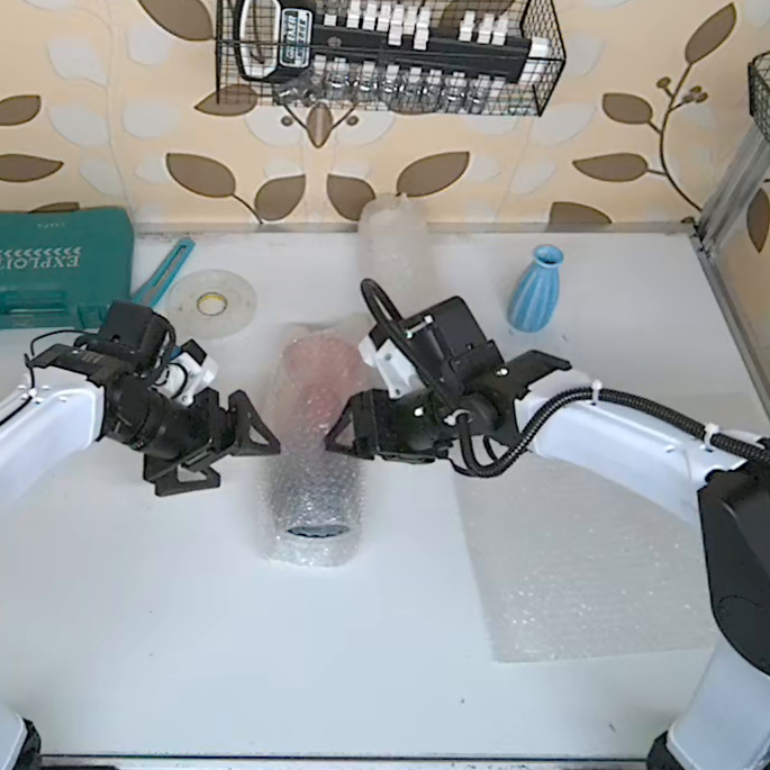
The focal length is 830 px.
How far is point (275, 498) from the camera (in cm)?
85.3
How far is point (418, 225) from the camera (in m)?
1.17
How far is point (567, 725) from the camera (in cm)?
82.0
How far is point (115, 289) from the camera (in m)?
1.11
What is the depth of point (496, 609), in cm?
87.2
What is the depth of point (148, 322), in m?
0.77
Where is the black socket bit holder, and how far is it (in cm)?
(282, 29), 85.7 cm
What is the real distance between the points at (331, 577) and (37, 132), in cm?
69.3
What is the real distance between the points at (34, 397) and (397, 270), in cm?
59.7
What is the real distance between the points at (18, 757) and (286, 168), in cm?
79.6
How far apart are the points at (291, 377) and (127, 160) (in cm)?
42.0
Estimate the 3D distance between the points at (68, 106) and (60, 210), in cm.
18.1
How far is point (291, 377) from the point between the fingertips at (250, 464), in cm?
13.3
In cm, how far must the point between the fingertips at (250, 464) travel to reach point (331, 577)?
15.7
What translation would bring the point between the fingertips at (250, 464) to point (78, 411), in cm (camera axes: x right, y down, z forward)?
-13.0, -8.3, -22.5
